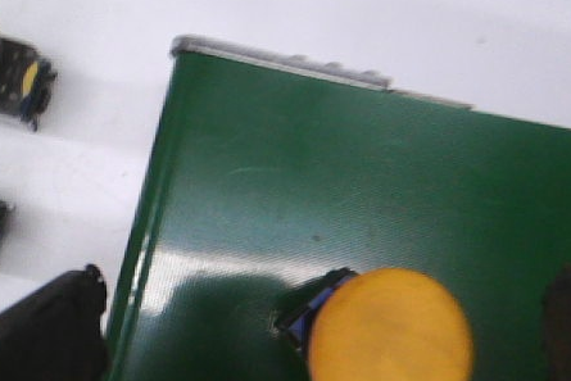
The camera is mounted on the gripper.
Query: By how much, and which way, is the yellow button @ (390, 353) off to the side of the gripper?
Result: Right: 0.015 m.
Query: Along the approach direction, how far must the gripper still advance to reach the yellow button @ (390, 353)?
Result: 0.026 m.
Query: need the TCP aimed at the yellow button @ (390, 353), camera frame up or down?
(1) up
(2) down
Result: 2
